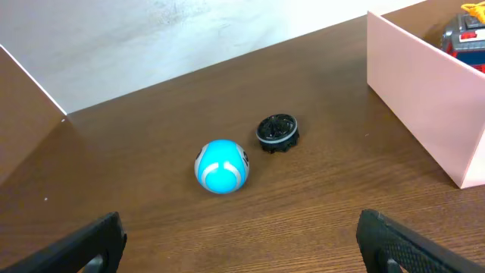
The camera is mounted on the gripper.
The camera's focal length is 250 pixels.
* **forward reach from the fingertips to the ball near (221, 166) (inches):** 5.5
* **hand lateral shift for the ball near (221, 166) (inches; positive means left):** +0.8
